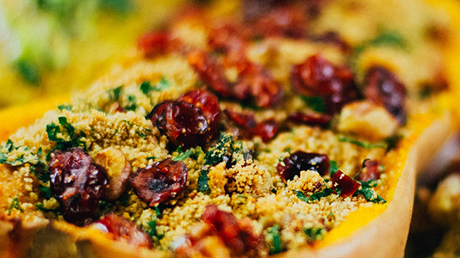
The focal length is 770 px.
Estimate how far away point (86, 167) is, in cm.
15.7
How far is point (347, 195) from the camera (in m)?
0.166
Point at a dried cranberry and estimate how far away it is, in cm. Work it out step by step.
Position in the image: (76, 183)
Opposite edges: (69, 149), (86, 221)
Size in the image = sqrt((86 - 69)^2 + (221 - 149)^2) = 74 px
Real size: about 1.5 cm
Distance from the camera = focal length * real size / size in the image = 770 * 1.5 / 74 = 15.6 cm
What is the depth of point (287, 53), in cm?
20.3
